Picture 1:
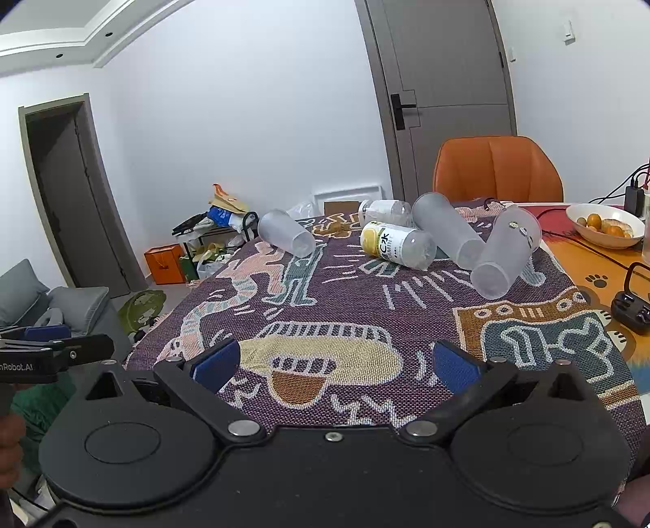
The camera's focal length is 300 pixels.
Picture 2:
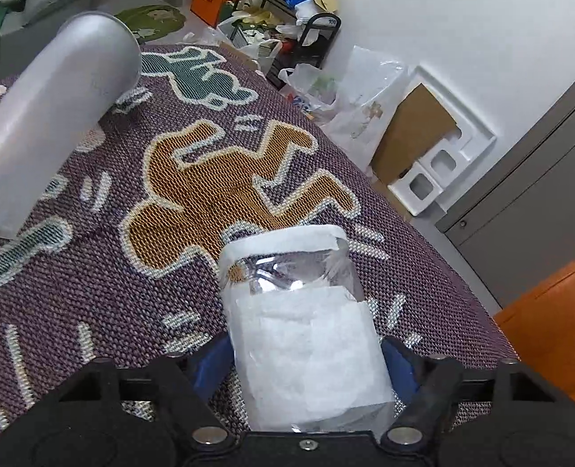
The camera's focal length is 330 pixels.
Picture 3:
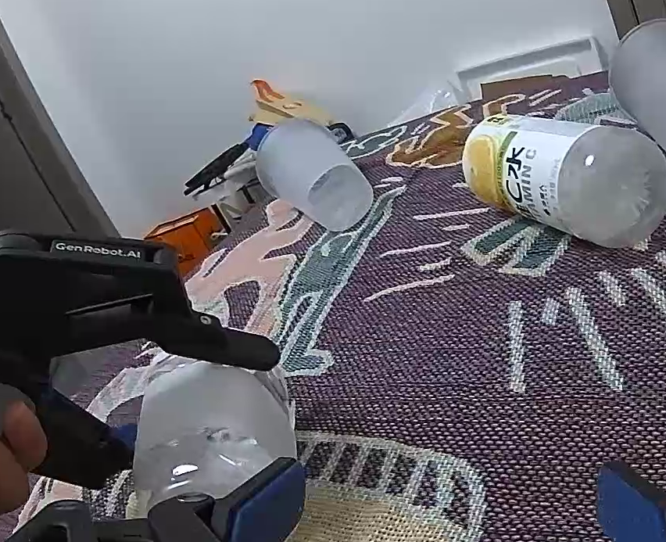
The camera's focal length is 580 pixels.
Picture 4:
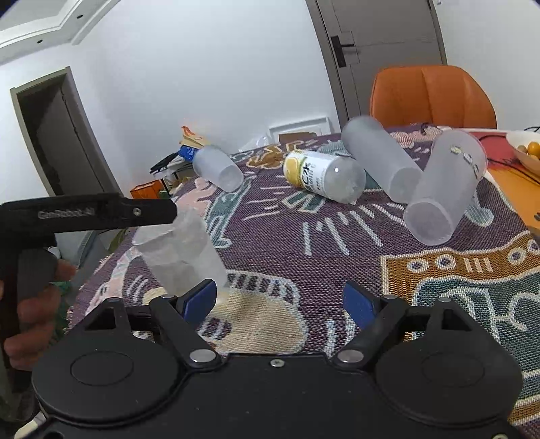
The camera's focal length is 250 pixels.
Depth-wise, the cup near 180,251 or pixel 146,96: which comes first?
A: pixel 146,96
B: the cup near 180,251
B
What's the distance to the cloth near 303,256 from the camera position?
0.3m
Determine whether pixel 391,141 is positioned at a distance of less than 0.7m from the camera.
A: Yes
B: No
A
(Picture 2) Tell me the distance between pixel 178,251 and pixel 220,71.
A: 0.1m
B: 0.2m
B
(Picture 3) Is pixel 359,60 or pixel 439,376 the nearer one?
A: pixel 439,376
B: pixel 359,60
A
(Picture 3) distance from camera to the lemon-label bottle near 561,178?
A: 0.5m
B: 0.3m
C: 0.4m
B
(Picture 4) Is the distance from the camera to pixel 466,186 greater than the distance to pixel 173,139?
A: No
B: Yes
A
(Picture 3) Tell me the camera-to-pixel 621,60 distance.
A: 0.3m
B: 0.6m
A
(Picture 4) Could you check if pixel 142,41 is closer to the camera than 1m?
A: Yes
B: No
B
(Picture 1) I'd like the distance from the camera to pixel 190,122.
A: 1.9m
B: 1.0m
A
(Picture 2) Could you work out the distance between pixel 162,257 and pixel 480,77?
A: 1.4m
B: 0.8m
A
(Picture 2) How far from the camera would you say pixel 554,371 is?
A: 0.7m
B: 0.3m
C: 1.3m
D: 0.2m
B
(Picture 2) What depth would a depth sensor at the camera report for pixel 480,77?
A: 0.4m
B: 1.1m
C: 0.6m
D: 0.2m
B
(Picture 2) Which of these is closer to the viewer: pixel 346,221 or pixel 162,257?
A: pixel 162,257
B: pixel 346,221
A
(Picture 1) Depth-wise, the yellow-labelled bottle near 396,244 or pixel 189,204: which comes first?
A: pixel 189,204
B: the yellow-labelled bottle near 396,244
B
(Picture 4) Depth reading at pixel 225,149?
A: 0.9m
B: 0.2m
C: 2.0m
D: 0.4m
C
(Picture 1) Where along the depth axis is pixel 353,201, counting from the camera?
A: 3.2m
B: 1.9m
B
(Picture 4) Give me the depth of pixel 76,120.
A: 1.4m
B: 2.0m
B
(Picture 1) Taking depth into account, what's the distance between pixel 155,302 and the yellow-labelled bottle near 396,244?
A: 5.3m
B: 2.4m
B
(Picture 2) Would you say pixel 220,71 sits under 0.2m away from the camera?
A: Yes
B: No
B
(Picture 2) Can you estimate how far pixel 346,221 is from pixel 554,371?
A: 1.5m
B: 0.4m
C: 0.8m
B
